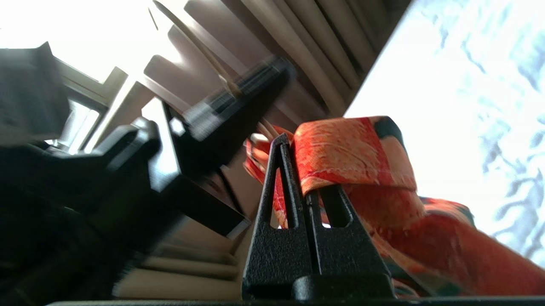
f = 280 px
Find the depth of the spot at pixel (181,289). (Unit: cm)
About 137.9 cm.

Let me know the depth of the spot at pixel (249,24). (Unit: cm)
About 153.9 cm.

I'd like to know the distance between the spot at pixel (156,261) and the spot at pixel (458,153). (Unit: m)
About 1.323 m.

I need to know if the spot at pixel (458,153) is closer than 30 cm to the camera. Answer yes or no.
No.

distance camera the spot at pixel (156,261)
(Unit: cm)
About 132.8 cm.

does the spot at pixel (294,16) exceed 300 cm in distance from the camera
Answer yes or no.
No.

